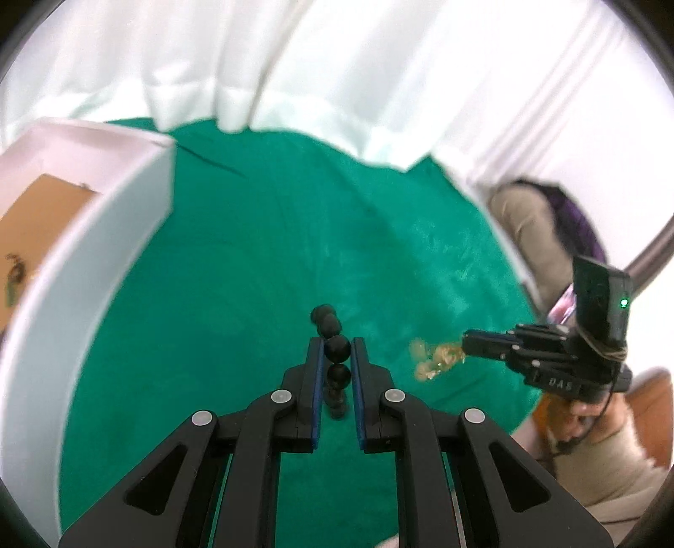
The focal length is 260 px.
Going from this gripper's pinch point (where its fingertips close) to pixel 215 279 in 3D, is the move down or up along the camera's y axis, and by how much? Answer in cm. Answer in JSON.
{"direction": "up", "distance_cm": 3.6}

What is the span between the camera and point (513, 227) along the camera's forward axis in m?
0.72

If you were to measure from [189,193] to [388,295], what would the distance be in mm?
321

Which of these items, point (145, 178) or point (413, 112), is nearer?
point (145, 178)

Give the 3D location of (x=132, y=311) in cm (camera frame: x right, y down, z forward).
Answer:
(-20.3, 3.1, 20.5)

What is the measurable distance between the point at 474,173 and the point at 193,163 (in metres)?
1.00

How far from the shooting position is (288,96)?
1.392 ft

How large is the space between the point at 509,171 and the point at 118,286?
1.38 metres

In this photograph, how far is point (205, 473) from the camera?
0.04 m

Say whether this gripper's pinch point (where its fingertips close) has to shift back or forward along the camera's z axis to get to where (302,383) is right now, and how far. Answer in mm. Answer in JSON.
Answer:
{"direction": "back", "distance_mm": 47}

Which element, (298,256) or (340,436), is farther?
(298,256)

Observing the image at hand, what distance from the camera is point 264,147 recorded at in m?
0.44

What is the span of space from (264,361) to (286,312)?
0.205 feet

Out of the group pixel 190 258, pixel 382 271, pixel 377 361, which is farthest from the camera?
pixel 382 271

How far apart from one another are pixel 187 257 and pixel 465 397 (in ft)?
1.36

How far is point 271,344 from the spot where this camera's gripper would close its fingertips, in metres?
0.15

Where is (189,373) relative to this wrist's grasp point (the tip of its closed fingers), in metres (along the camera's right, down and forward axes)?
(-0.134, 0.052, 0.075)

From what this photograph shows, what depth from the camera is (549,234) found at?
61.9 centimetres

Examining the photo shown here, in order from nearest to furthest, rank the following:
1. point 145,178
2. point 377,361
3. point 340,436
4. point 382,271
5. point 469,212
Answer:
point 145,178, point 340,436, point 377,361, point 382,271, point 469,212

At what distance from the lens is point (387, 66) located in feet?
1.30

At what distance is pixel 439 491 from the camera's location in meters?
0.04

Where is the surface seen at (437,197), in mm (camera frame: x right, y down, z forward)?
(285, -230, 653)

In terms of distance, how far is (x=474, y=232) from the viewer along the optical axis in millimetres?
604

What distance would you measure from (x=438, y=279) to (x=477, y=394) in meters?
0.21

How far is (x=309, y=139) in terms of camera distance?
52.1 cm

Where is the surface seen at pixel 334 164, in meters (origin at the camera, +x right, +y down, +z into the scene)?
(0.002, -0.241, 0.504)

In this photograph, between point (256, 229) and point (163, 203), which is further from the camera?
point (256, 229)
